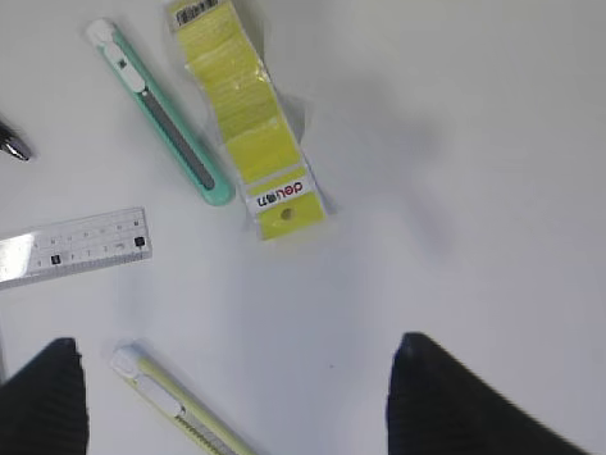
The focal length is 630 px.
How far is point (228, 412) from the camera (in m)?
0.338
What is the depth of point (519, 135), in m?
0.315
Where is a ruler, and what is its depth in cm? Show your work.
Position in the image: (105, 240)
Edges: (11, 236), (21, 285)
Size in the image = √((21 - 11)² + (285 - 236)²) = 50 px
Physical size ≈ 3.0 cm
Distance = focal length · physical size / size in the image = 630 · 3.0 / 50 = 37.8 cm
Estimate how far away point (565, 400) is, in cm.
30.2
